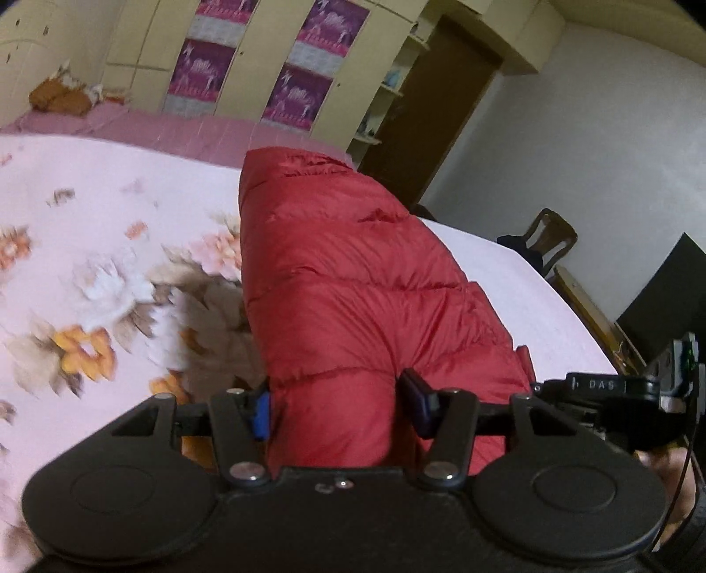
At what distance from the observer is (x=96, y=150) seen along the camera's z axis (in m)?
0.379

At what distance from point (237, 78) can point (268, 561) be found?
233.4 centimetres

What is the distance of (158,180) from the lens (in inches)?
15.77

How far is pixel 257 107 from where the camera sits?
6.218 feet

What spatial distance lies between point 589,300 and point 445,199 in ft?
5.856

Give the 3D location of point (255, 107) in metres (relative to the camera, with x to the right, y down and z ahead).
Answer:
(-0.604, -1.304, 1.892)

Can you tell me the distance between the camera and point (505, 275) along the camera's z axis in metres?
0.710

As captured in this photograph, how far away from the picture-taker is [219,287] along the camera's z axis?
1.031 feet

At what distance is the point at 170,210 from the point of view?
14.40 inches

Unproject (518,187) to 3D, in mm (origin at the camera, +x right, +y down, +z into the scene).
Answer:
(1355, -899, 2251)

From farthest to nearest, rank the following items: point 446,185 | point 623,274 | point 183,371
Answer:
point 446,185, point 623,274, point 183,371

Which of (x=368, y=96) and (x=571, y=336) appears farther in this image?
(x=368, y=96)

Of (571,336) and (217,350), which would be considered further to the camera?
(571,336)

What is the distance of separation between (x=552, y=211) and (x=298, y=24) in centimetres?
210.7

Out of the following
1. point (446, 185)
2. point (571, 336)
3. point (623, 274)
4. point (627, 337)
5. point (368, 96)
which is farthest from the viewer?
point (446, 185)

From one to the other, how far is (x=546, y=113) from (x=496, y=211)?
0.972 m

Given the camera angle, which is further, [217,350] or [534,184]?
[534,184]

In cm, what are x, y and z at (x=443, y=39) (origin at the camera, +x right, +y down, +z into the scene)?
(81.9, -219.7, 204.5)

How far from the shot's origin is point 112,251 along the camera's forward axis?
0.277 meters

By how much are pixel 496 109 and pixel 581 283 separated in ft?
5.898

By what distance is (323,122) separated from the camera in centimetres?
210.0

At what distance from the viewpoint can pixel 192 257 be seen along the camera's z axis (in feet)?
1.081

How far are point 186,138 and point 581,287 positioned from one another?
2.318 metres
